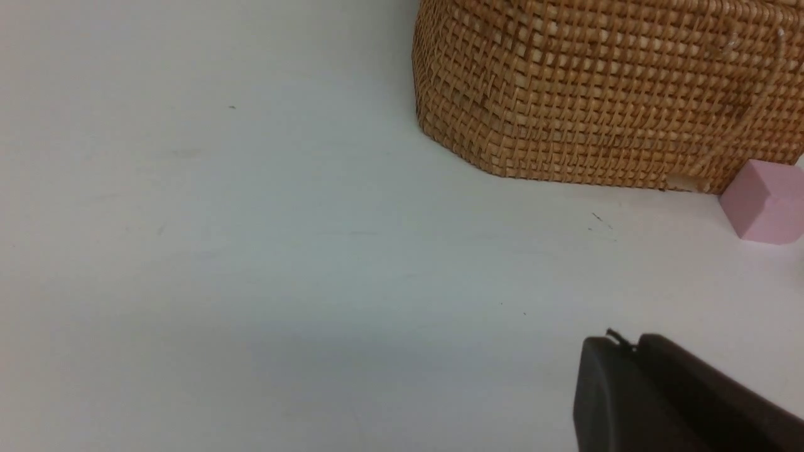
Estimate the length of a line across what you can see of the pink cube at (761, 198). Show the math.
Physical size: about 4.8 cm
Edges: (761, 161), (761, 242)
Size in pixels = 242 - 161 = 81 px
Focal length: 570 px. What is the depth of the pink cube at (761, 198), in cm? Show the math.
Depth = focal length * physical size / size in pixels = 570 * 4.8 / 81 = 33.8 cm
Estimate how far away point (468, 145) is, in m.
0.332
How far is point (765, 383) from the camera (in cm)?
26.4
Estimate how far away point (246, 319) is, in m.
0.238
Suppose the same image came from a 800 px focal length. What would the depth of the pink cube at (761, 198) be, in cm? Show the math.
Depth = focal length * physical size / size in pixels = 800 * 4.8 / 81 = 47.4 cm
